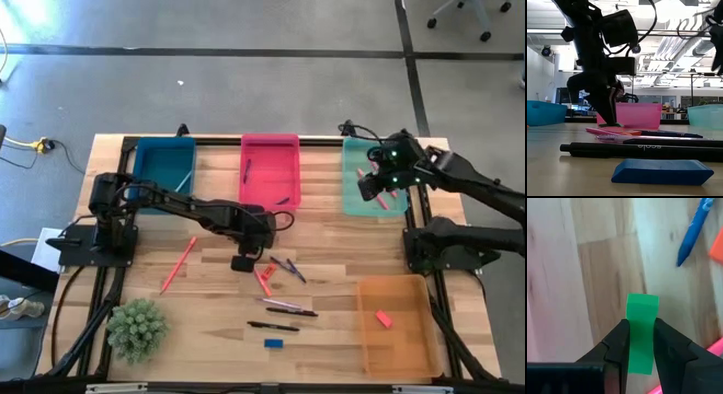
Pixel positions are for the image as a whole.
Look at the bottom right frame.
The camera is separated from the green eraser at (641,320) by 9.8 cm.
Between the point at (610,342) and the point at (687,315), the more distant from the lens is the point at (687,315).
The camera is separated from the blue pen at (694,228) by 11.2 cm.
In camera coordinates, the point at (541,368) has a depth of 3.4 cm.
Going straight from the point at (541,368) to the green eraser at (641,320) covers 6.8 cm.
